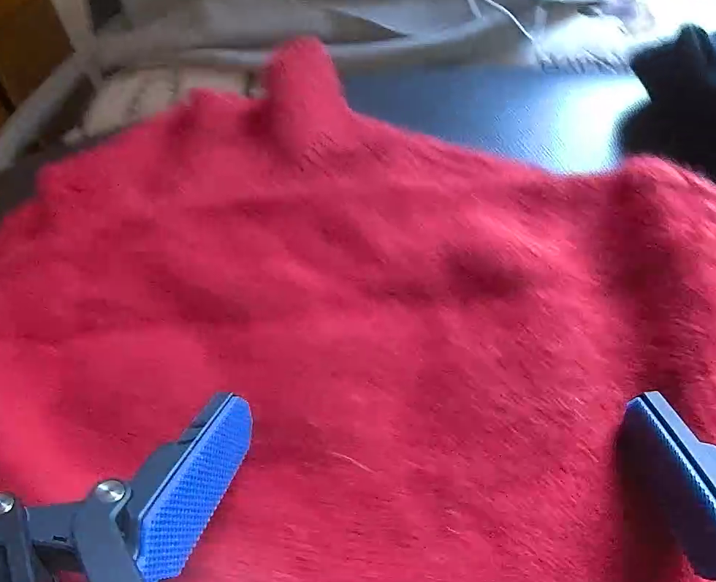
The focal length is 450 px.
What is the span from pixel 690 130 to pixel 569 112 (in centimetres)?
6.7

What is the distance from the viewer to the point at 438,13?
1.514ft

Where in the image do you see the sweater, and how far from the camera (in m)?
(362, 261), 0.157 m

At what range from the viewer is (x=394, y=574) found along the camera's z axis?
0.098 meters

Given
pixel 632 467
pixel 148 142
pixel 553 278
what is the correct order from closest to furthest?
pixel 632 467 < pixel 553 278 < pixel 148 142

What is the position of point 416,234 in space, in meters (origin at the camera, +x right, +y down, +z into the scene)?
(0.021, -0.020, 0.156)

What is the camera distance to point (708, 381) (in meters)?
0.094

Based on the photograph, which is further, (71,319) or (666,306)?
(71,319)

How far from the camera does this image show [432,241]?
151 mm

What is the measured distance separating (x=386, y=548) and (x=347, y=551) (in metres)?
0.011

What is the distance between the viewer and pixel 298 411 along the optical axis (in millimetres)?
130

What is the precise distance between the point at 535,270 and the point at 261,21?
56.2 centimetres

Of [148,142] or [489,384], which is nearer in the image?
[489,384]

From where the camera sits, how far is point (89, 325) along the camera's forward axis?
0.172 meters

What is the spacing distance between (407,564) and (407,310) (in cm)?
7.7

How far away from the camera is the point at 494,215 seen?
0.154m

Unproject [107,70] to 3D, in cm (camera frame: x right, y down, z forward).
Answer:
(-44.1, -35.1, 60.7)

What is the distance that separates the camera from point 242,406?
0.382 feet
